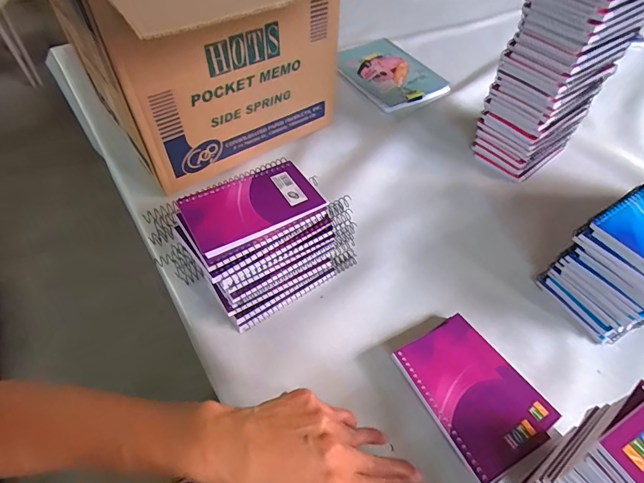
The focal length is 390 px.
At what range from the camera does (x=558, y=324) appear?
445 mm

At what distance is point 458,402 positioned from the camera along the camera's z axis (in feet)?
1.18

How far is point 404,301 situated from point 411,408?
0.424 feet

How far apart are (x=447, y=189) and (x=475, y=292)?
178 millimetres

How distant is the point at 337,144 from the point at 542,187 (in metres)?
0.32

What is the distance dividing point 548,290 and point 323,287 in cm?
27.0

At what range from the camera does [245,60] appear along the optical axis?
490mm

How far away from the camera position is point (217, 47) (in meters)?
0.46

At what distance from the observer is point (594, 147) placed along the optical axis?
2.139 feet

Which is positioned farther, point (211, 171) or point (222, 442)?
point (211, 171)

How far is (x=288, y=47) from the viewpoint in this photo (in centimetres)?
51.8

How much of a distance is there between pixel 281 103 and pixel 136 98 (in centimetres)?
21.1

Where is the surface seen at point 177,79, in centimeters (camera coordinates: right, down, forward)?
(-16.5, -18.5, 44.3)

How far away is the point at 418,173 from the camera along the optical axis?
0.61 m

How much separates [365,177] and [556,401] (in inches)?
14.55

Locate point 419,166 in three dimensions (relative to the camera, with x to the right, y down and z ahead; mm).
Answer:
(155, -120, 619)

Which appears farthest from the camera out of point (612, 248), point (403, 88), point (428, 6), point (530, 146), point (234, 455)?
point (428, 6)

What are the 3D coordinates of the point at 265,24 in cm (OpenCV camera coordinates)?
(-6.8, -26.3, 46.9)

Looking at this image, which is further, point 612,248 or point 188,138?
point 188,138

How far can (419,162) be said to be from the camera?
62.5 centimetres

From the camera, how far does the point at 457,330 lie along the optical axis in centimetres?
41.2

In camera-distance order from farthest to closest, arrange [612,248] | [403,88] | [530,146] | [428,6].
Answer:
[428,6], [403,88], [530,146], [612,248]

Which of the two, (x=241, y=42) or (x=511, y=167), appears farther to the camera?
(x=511, y=167)
